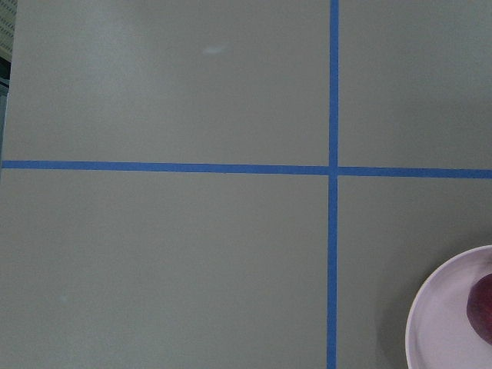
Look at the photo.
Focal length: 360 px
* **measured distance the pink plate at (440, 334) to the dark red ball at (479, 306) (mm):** 56
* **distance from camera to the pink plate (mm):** 371
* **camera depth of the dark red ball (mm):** 338
